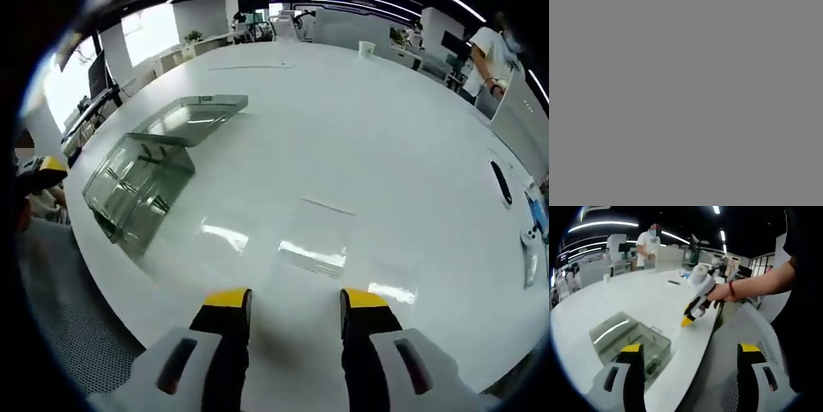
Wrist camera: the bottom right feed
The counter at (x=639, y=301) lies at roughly 413 mm from the camera.
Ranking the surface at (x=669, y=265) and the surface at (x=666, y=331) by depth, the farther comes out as the surface at (x=669, y=265).
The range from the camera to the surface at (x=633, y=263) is 3384 mm.
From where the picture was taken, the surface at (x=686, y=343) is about 257 mm away.
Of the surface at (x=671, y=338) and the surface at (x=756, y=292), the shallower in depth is the surface at (x=756, y=292).
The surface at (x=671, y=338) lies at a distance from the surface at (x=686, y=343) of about 50 mm.
